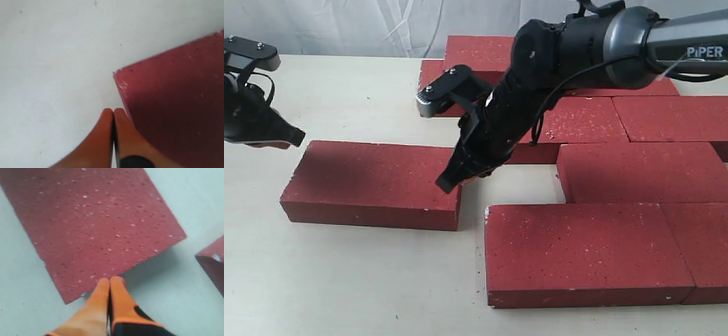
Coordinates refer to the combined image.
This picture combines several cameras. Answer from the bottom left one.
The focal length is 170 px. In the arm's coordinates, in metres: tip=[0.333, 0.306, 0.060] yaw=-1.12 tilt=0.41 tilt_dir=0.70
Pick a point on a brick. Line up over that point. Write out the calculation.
Brick: pixel (94, 220)
Going straight down, the gripper lands at: (117, 275)
Error right in the image ≈ -0.018 m
Error up in the image ≈ 0.053 m
Image right, in the arm's axes = (cos(yaw), sin(yaw)) = (cos(-1.12), sin(-1.12)) = (0.436, -0.900)
Image up, in the arm's axes = (-sin(yaw), cos(yaw)) = (0.900, 0.436)
Move = error right * image right + error up * image up = -0.018 * (0.436, -0.900) + 0.053 * (0.900, 0.436) = (0.040, 0.039) m
Target = tip + move = (0.333, 0.306) + (0.040, 0.039) = (0.373, 0.345) m
Distance to move = sqrt(0.040^2 + 0.039^2) = 0.056 m
Lined up already (within 0.02 m)? 0.056 >= 0.02, so no
